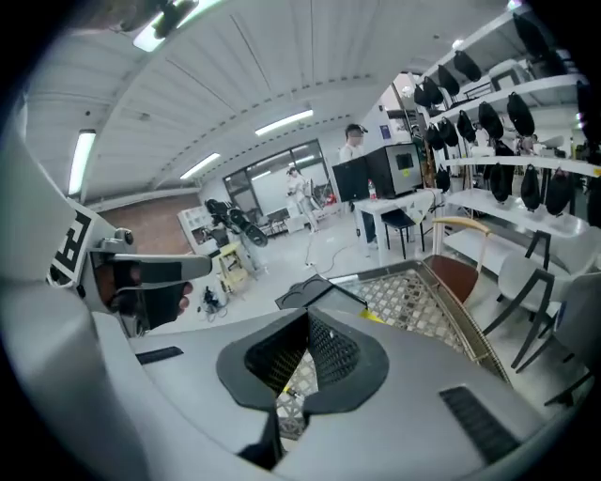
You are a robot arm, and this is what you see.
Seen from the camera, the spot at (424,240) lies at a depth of 5 ft.
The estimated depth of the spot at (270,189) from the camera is 14 ft.
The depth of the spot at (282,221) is 14 ft.
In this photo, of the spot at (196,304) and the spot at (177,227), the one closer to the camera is the spot at (196,304).
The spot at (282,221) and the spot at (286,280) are 9 ft apart.
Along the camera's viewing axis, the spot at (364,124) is 11 ft out.
